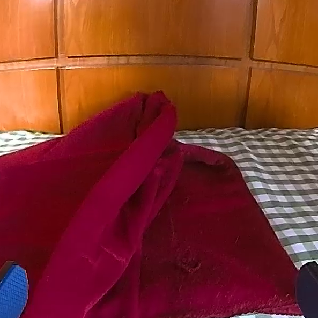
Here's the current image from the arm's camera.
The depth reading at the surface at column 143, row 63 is 65.6cm.
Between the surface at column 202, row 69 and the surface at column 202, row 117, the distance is 10.9cm.
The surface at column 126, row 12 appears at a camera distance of 60.4cm.
